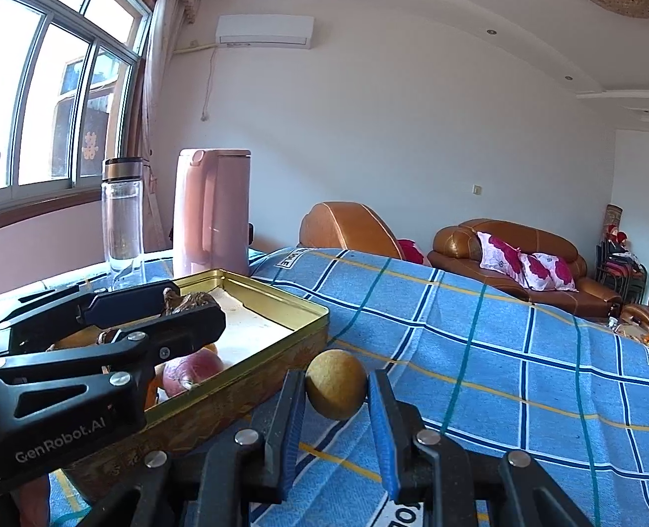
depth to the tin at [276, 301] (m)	0.36
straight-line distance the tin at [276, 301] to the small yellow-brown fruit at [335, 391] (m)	0.26
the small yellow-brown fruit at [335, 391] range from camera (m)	0.11
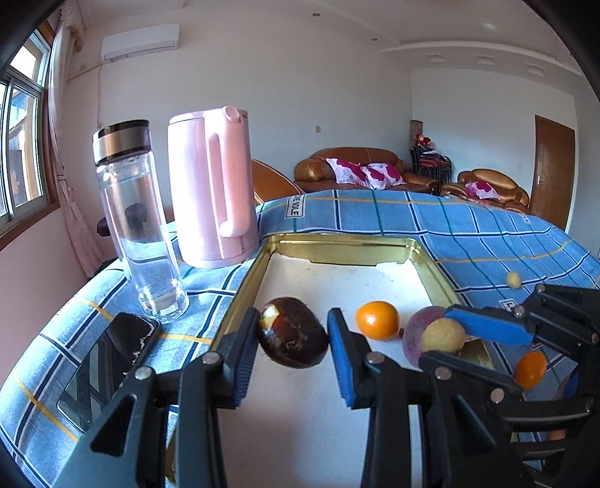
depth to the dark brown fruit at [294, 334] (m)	0.10
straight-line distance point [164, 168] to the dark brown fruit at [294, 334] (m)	2.35
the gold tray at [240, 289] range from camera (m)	0.19
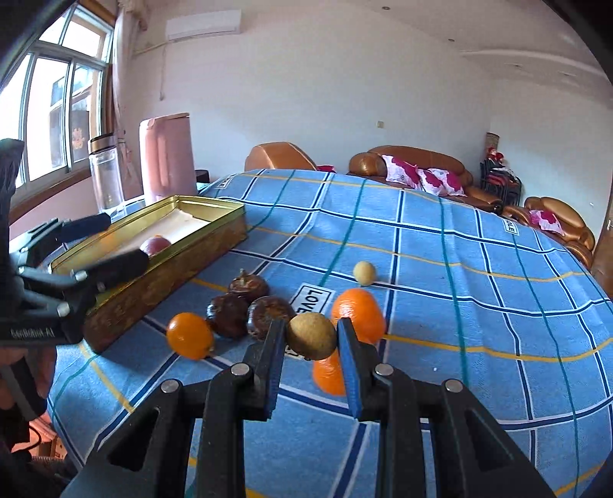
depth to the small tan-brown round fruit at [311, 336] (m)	0.11
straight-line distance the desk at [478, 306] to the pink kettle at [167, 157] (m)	0.58
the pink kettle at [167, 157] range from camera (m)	0.39
